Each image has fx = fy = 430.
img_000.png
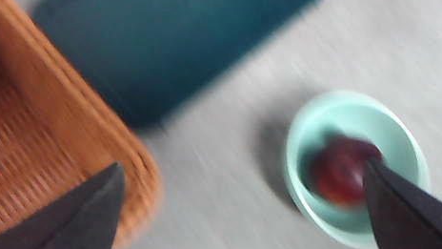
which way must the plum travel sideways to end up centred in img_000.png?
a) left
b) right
a

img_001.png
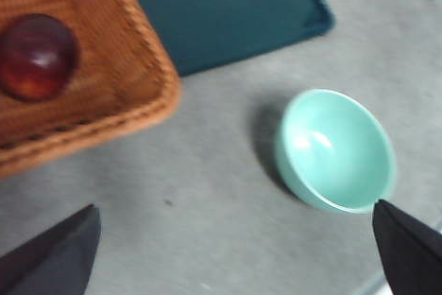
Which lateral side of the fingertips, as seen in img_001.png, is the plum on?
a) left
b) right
a

